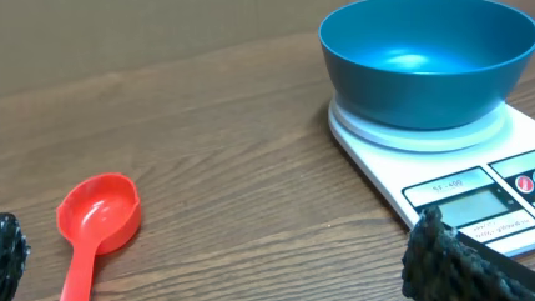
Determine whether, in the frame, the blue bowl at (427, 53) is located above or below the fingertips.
In the frame, the blue bowl at (427, 53) is above the fingertips.
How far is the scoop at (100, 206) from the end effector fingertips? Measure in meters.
The distance from the fingertips to the scoop at (100, 206) is 0.268 m.
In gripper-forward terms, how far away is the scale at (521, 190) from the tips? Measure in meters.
Counting only the direction the gripper points, the scale at (521, 190) is ahead of the jaw tips by 0.154 m.
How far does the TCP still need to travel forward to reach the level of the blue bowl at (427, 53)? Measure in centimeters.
The blue bowl at (427, 53) lies ahead of the gripper tips, along the gripper axis, by 31.4 cm.
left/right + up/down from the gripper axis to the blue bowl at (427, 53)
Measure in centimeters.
The alignment correction needed for the blue bowl at (427, 53) in the tool frame is 20.7 cm right and 7.0 cm down.
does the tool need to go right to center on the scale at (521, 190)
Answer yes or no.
Yes.
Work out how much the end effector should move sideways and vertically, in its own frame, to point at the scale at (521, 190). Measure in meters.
The sideways and vertical offset from the gripper's axis to the scale at (521, 190) is 0.212 m right and 0.114 m down.
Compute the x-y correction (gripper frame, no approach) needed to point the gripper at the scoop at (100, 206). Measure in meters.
In gripper coordinates, pointing the fingers straight at the scoop at (100, 206) calls for a shift of 0.101 m left and 0.161 m down.
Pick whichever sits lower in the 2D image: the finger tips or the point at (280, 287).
The point at (280, 287) is lower in the 2D image.
